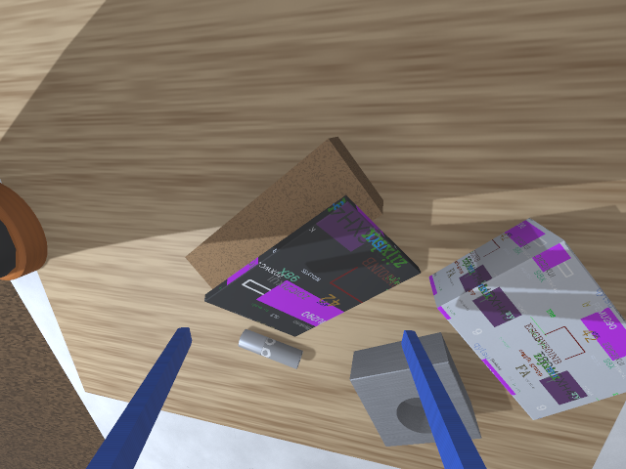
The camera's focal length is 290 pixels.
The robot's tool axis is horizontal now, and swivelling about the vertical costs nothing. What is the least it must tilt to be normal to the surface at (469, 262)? 0 degrees.
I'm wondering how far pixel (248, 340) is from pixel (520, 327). 178mm.
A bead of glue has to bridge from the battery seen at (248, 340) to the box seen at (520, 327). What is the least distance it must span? 112mm.
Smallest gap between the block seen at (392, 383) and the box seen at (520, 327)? 18mm.
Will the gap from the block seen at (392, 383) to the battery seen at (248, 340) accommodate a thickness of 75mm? No.
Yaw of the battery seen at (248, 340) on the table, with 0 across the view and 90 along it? 14 degrees.
